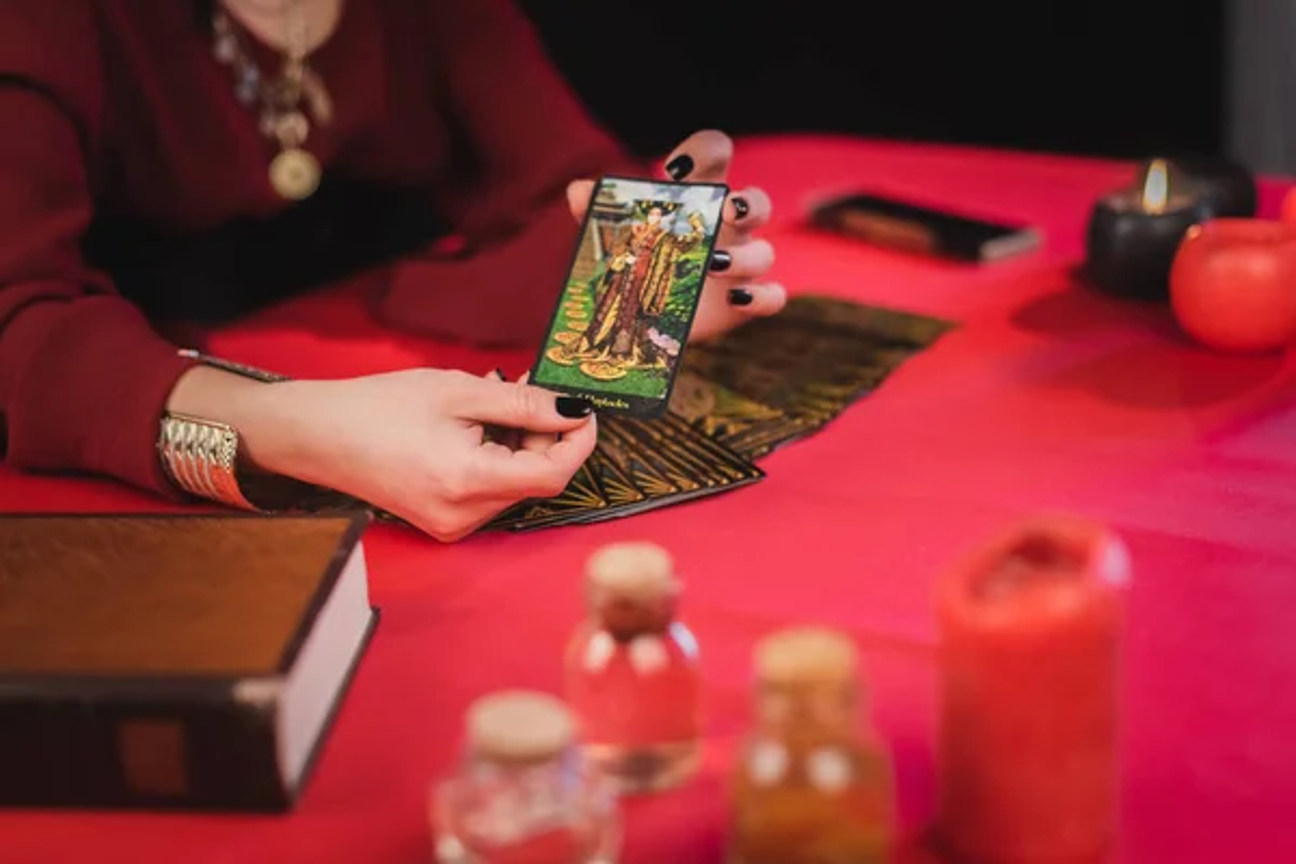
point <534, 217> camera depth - 143.6 cm
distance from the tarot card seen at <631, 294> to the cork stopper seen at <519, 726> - 37.8 cm
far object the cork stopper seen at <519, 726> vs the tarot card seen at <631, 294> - The tarot card
